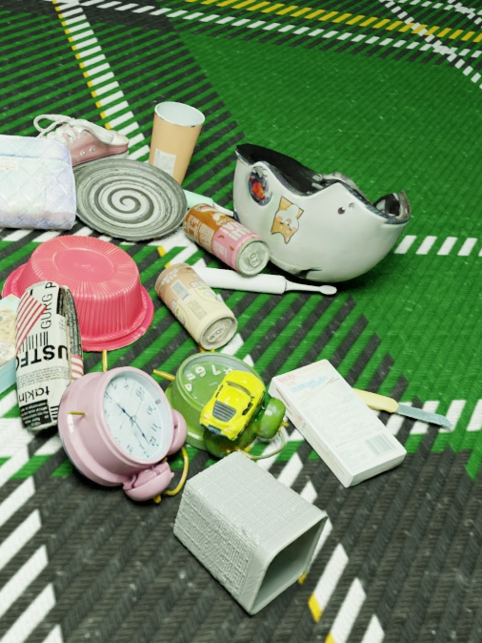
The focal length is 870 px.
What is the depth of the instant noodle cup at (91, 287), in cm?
109.4
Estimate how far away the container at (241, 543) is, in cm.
83.2
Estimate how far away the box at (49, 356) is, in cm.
94.0
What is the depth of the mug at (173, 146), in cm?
138.1
